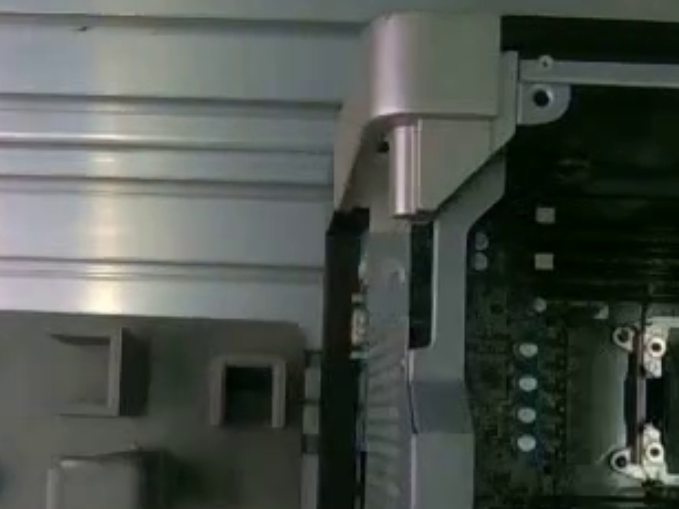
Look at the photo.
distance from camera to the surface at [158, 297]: 40.7 cm
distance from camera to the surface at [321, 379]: 40.0 cm
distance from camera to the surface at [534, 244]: 40.1 cm
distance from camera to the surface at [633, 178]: 39.3 cm
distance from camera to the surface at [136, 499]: 25.2 cm
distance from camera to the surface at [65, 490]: 25.0 cm
